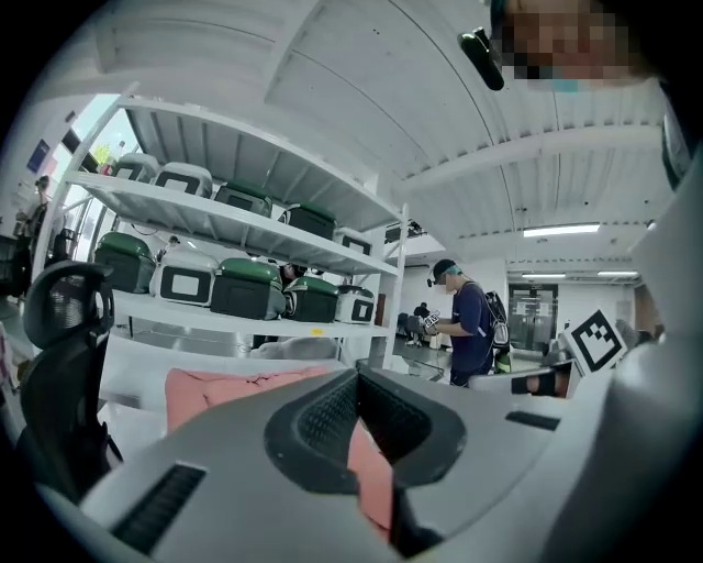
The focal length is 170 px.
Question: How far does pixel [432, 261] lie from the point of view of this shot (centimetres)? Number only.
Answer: 430

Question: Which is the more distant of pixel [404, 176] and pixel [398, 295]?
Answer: pixel [404, 176]

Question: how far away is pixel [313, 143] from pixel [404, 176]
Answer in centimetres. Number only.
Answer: 120

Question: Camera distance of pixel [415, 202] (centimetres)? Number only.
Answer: 220

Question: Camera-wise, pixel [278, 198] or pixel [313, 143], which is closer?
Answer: pixel [278, 198]

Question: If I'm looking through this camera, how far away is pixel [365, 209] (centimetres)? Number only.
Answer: 114

